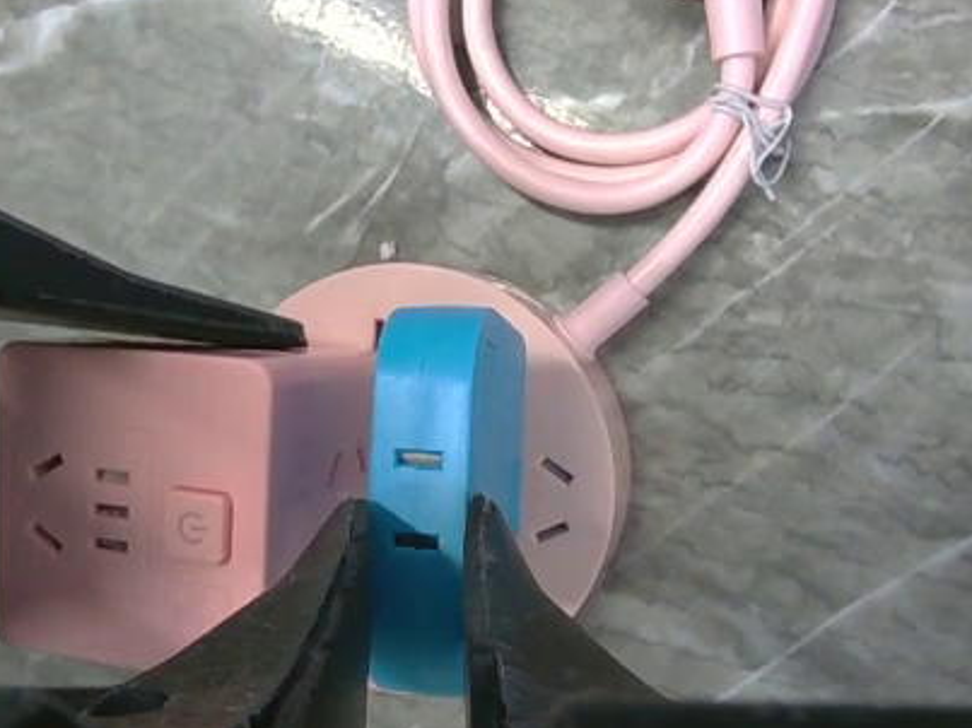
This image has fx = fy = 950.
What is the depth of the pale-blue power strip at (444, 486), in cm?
15.1
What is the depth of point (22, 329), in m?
0.276
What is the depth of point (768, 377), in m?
0.222
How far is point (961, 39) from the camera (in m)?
0.205
